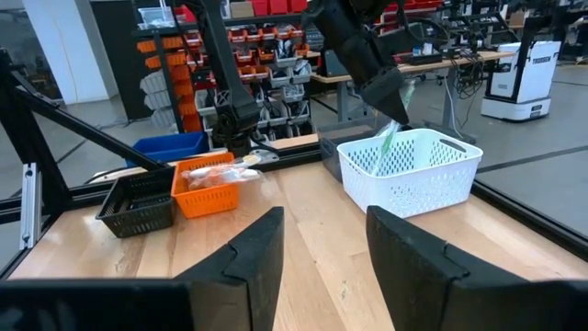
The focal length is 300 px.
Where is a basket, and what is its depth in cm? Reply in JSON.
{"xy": [415, 175], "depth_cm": 41.1}
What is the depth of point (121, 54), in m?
3.402
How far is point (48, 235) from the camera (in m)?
0.505
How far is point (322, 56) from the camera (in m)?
2.156
